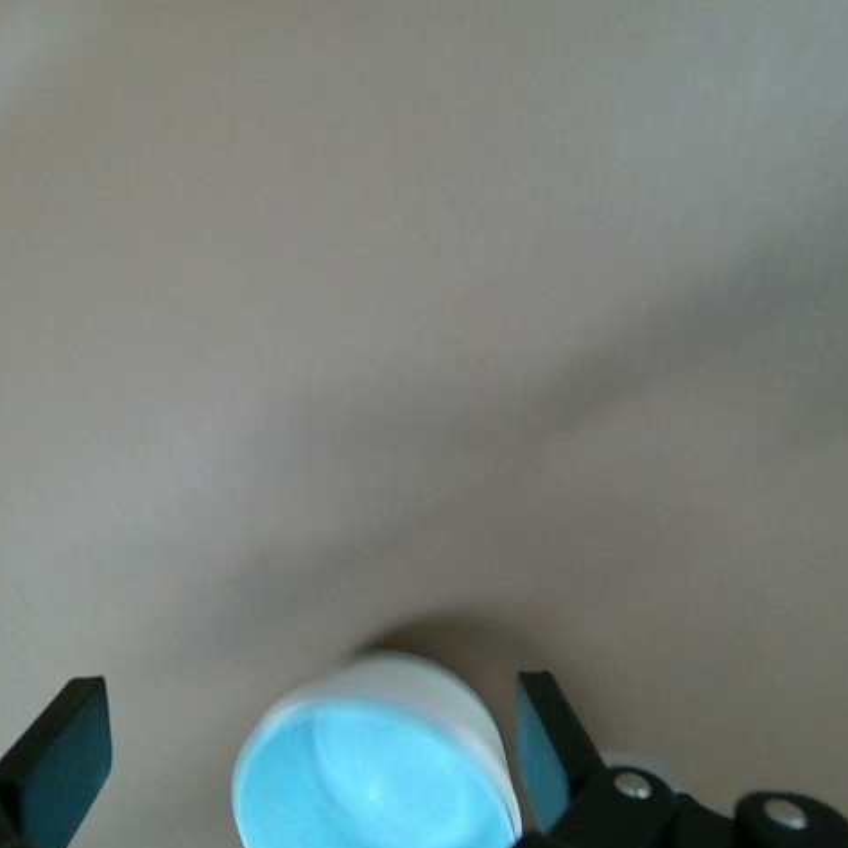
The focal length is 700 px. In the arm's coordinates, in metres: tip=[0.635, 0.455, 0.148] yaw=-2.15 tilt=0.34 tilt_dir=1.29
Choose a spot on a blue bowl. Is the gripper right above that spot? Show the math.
Blue bowl: at (373, 789)
Where the gripper would land: (436, 504)
Error right in the image ≈ -0.020 m
Error up in the image ≈ -0.123 m
Image right, in the arm's axes = (cos(yaw), sin(yaw)) = (cos(-2.15), sin(-2.15)) = (-0.547, -0.837)
Image up, in the arm's axes = (-sin(yaw), cos(yaw)) = (0.837, -0.547)
Move = error right * image right + error up * image up = -0.020 * (-0.547, -0.837) + (-0.123) * (0.837, -0.547) = (-0.092, 0.084) m
New position = tip + move = (0.635, 0.455) + (-0.092, 0.084) = (0.543, 0.539) m
Length of the move = sqrt((-0.092)^2 + 0.084^2) = 0.125 m
Lined up (within 0.02 m)? 0.125 >= 0.02, so no
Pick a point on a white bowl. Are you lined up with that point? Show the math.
White bowl: at (384, 678)
Where the gripper would land: (436, 504)
Error right in the image ≈ -0.017 m
Error up in the image ≈ -0.074 m
Image right, in the arm's axes = (cos(yaw), sin(yaw)) = (cos(-2.15), sin(-2.15)) = (-0.547, -0.837)
Image up, in the arm's axes = (-sin(yaw), cos(yaw)) = (0.837, -0.547)
Move = error right * image right + error up * image up = -0.017 * (-0.547, -0.837) + (-0.074) * (0.837, -0.547) = (-0.053, 0.055) m
New position = tip + move = (0.635, 0.455) + (-0.053, 0.055) = (0.582, 0.510) m
Length of the move = sqrt((-0.053)^2 + 0.055^2) = 0.076 m
Lined up (within 0.02 m)? 0.076 >= 0.02, so no
